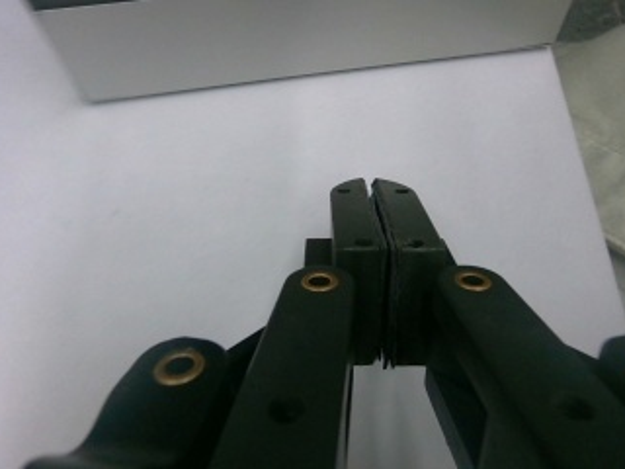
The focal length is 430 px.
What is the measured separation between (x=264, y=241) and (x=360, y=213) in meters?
0.034

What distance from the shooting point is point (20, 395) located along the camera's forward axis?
0.111 m

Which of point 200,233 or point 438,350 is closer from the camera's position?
point 438,350

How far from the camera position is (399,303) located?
8.0 centimetres

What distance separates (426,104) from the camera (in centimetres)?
14.1

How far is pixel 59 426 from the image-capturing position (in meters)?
0.108

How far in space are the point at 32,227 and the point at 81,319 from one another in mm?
33

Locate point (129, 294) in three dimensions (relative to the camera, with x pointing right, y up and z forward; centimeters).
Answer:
(-5.0, -1.6, 12.0)

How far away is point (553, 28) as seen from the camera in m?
0.143

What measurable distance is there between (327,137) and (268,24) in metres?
0.040

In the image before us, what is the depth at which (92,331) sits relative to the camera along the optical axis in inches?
4.59

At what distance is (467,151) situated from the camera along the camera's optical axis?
0.134m

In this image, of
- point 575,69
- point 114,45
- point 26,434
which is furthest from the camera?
point 575,69

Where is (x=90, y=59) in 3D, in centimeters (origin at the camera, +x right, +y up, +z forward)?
(-6.6, 5.2, 13.0)

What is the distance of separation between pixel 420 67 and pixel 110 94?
0.338 feet

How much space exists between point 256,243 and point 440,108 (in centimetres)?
7.7

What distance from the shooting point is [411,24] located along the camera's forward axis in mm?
137

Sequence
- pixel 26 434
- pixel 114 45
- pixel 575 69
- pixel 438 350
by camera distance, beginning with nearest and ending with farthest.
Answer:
1. pixel 438 350
2. pixel 26 434
3. pixel 114 45
4. pixel 575 69

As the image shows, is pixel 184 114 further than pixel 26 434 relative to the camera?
Yes

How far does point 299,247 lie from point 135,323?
0.049m

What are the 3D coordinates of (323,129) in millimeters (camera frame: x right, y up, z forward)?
(3, 32, 131)

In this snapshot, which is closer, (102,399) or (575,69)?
(102,399)

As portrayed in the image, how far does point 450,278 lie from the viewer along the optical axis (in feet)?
0.240
